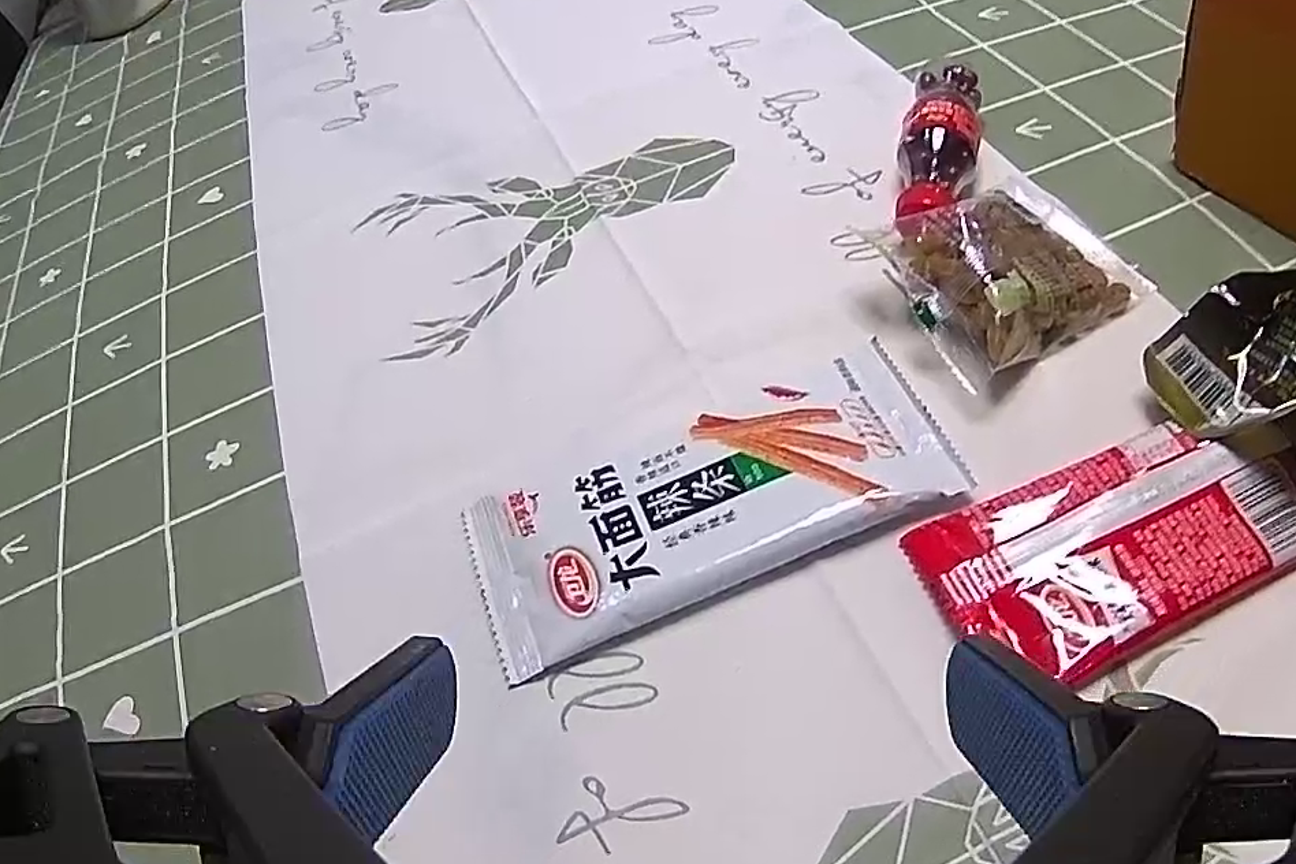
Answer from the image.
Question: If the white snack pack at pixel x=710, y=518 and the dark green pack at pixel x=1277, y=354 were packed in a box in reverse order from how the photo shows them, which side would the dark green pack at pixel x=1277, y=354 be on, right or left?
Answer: left

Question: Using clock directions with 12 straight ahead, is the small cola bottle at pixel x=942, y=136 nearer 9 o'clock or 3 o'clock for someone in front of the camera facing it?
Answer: 9 o'clock

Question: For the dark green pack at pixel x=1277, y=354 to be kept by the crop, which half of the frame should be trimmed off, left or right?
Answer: left

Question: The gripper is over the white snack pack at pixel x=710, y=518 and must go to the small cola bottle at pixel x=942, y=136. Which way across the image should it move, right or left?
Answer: right

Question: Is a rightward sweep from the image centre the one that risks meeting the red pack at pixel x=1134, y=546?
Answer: yes

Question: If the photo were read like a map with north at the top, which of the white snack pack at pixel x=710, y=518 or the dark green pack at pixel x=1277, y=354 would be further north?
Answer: the dark green pack

